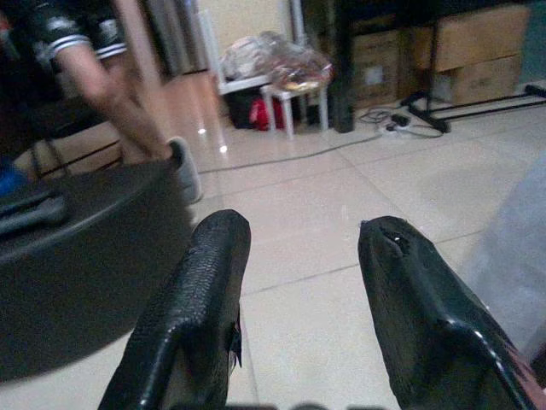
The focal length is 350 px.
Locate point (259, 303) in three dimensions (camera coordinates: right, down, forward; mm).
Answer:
(-51, 268, 931)

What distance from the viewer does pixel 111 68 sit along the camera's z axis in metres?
1.154

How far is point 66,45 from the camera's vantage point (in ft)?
3.271

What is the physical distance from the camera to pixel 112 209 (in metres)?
0.824

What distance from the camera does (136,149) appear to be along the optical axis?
1249mm

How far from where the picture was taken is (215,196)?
146.4 centimetres

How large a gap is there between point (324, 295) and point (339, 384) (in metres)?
0.243

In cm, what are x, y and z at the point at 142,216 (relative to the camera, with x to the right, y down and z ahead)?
(-34.8, 3.4, 88.6)

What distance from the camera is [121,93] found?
107.4cm

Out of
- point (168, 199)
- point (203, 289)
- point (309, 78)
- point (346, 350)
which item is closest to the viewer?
point (203, 289)

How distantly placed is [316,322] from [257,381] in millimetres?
195

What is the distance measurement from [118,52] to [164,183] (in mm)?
543

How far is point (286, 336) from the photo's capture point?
0.831m

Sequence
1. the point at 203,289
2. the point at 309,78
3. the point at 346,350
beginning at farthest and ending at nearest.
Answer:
the point at 309,78, the point at 346,350, the point at 203,289

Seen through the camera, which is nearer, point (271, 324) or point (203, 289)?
point (203, 289)

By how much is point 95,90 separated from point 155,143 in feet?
0.954

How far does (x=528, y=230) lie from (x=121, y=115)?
42.70 inches

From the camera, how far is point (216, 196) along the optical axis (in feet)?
4.822

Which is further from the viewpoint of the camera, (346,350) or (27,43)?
(27,43)

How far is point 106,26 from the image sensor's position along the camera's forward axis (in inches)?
44.30

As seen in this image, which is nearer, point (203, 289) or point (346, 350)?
point (203, 289)

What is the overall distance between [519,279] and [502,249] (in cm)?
5.6

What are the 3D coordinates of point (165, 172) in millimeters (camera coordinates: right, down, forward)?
(-313, -85, 960)
